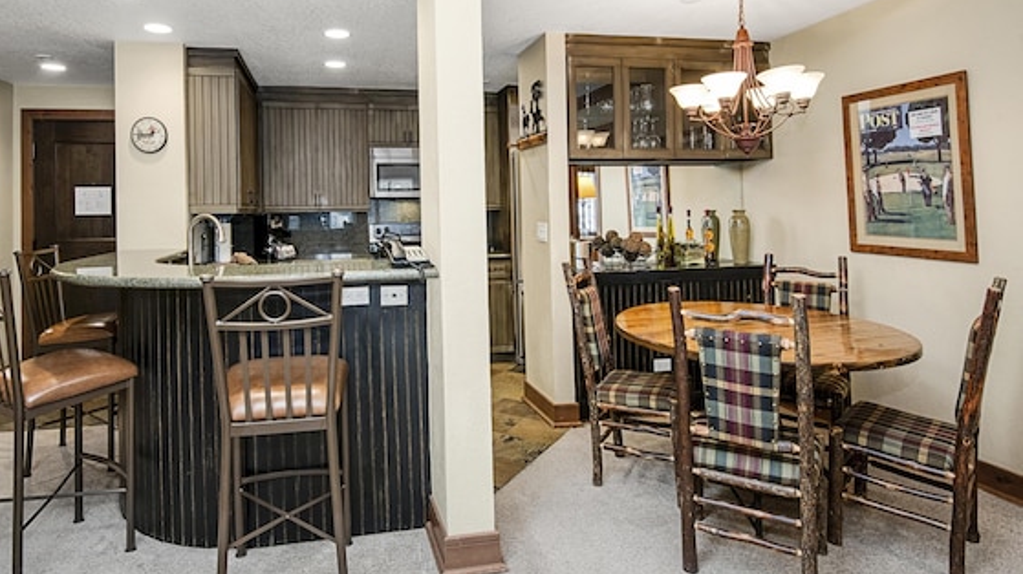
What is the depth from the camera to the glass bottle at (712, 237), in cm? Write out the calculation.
Edges: (710, 208), (710, 267)
True size across the line of sight ≈ 40.4 cm
Size in the image = 267 − 208 = 59 px
Focal length ≈ 620 px
Distance from the camera = focal length × true size / size in the image = 620 × 40.4 / 59 = 424.5 cm
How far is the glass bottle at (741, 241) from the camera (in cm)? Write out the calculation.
Edges: (740, 208), (739, 265)
True size across the line of sight ≈ 40.0 cm
Size in the image = √((740 − 739)² + (265 − 208)²) = 57 px
Distance from the camera = focal length × true size / size in the image = 620 × 40.0 / 57 = 435.1 cm
